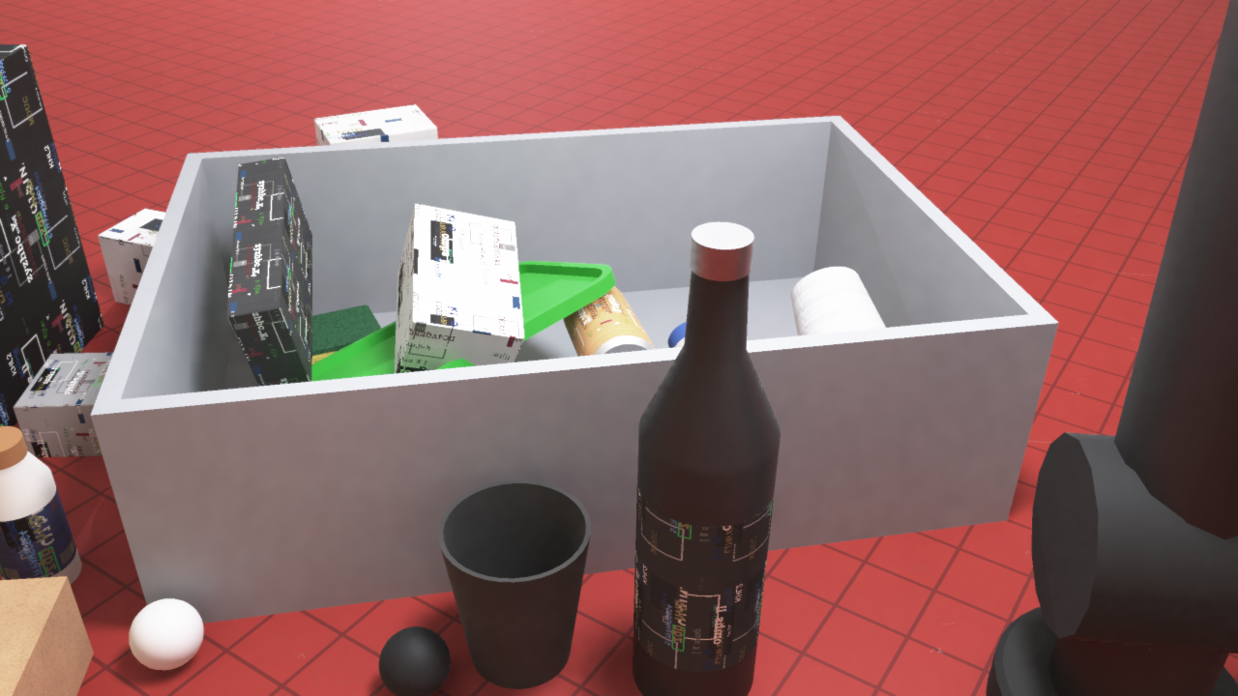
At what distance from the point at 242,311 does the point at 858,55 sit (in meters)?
1.301

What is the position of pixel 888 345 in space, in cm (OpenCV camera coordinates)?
(17.3, -0.2, 70.2)

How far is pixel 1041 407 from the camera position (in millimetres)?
935

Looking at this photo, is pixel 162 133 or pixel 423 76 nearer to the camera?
pixel 162 133

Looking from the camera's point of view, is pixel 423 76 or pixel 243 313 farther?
pixel 423 76

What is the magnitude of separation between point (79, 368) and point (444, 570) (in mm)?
374

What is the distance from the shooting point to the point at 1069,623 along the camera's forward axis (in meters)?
0.560

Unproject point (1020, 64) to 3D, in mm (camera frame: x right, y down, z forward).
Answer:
(650, -459, 1764)

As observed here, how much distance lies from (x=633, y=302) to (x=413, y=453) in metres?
0.440

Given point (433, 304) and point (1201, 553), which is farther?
point (433, 304)

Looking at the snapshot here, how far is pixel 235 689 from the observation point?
66.6 cm

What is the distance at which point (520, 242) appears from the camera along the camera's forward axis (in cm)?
104.2

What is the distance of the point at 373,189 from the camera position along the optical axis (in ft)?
3.236

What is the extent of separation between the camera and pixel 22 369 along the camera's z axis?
902 millimetres

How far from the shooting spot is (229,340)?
3.255 feet

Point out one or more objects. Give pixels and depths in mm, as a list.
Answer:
- bottle (705,490): 560 mm
- box (272,275): 792 mm

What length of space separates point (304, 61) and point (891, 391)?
1.310 m

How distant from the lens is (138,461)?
2.097 feet
